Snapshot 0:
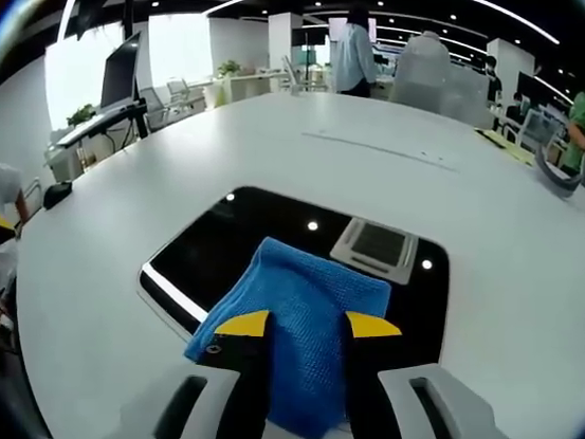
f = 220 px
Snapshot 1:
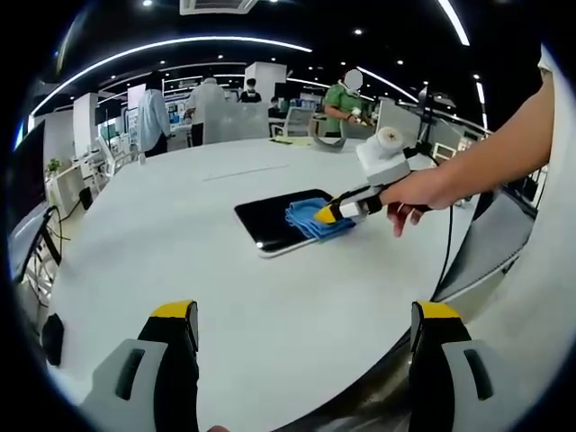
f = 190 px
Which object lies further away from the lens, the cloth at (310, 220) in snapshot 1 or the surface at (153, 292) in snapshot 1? cloth at (310, 220) in snapshot 1
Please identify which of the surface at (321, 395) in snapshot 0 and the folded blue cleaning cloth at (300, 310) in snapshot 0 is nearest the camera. surface at (321, 395) in snapshot 0
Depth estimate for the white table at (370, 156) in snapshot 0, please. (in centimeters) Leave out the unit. 33.0
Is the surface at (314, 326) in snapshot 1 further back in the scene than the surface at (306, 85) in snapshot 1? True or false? False.
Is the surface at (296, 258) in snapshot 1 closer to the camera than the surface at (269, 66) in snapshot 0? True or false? True.
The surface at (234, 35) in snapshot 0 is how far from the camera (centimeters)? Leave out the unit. 405.8
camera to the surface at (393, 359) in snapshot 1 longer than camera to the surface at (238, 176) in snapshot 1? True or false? False.
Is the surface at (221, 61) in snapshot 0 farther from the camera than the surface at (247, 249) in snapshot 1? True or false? True.
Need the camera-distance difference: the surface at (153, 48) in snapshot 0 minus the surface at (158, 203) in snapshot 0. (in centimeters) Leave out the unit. 264.0
